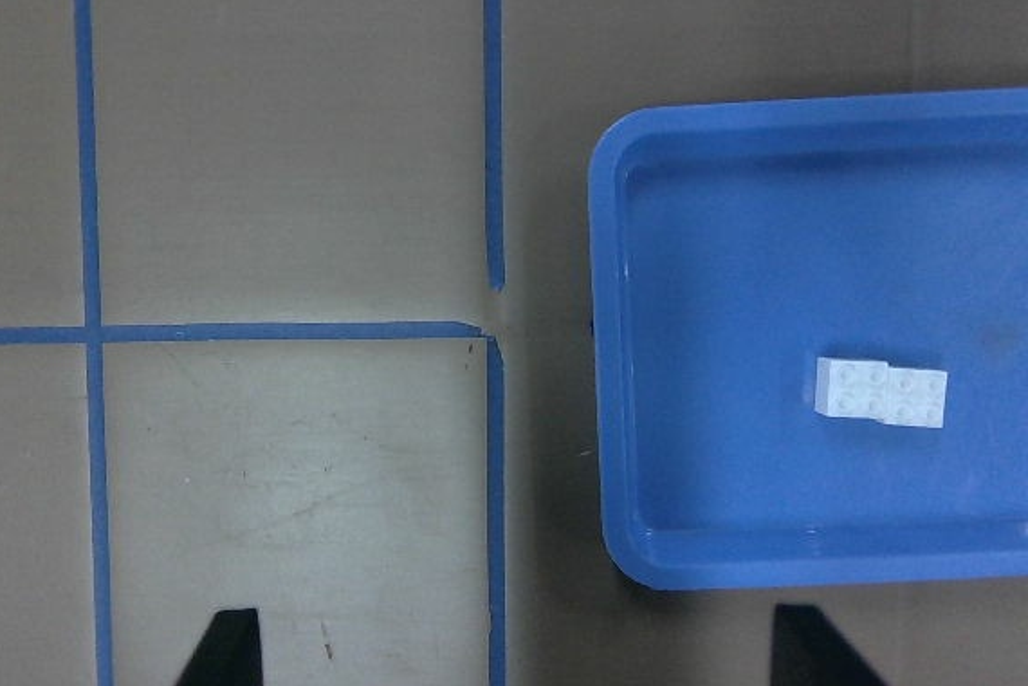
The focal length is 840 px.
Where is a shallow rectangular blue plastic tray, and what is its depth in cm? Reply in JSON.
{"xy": [772, 235], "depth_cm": 48.2}
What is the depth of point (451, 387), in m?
0.50
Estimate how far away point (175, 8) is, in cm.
48.9
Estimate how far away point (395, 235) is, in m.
0.49
